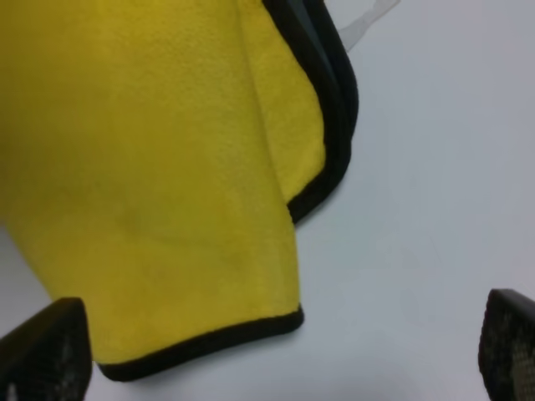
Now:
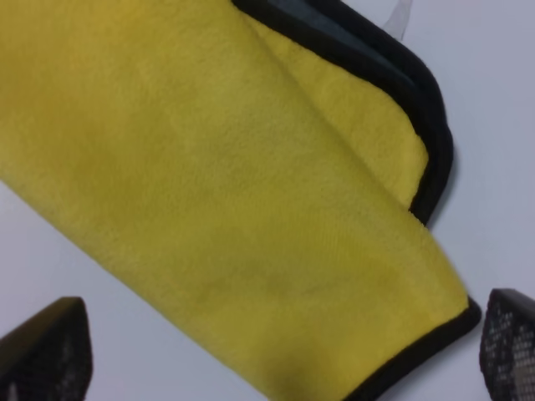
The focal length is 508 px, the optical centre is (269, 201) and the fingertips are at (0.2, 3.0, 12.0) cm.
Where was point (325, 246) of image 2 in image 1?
[200, 204]
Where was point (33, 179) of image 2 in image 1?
out of view
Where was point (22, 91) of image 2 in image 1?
out of view
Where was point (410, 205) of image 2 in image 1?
[289, 201]
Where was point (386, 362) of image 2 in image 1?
[205, 334]
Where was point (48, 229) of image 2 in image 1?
out of view
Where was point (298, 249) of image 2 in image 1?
[172, 195]
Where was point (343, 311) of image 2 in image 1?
[187, 271]
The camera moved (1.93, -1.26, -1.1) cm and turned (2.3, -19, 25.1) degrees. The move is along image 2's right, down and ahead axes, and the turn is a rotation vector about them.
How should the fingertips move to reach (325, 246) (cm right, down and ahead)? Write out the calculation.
In image 1: (200, 204)
Lens distortion: small
Without the rotation = (200, 204) rotated by (-2.3, 19, -25.1) degrees = (377, 216)
Disparity in x = 377 - 325 = 52 px
Pixels from centre = 377 - 269 = 108 px
Depth = (focal length * move right - pixels from centre * move ahead) / disparity = (508 * 1.93 - 108 * (-1.1)) / 52 = (980.44 - (-118.8)) / 52 = 1099.24 / 52 = 21.1 cm
Right of the camera = (x - centre x) * depth / focal length = (325 - 269) * 21.1 / 508 = 2.3 cm
Down from the camera = (y - centre y) * depth / focal length = (246 - 201) * 21.1 / 508 = 1.9 cm
From the fingertips = (right, down, depth) - fingertips = (2.3, 1.9, 21.1) - (0.2, 3.0, 12.0) = (2.1, -1.1, 9.1) cm
Between the fingers? no
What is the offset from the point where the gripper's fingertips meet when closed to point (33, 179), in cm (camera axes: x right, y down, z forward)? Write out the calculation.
In image 1: out of view, so can't triangulate
Estimated depth ≈ 21.1 cm
Right of the camera = (x - centre x) * depth / focal length = (33 - 269) * 21.1 / 508 = -9.8 cm
Down from the camera = (y - centre y) * depth / focal length = (179 - 201) * 21.1 / 508 = -0.9 cm
From the fingertips = (right, down, depth) - fingertips = (-9.8, -0.9, 21.1) - (0.2, 3.0, 12.0) = (-10.0, -3.9, 9.1) cm
Between the fingers? no
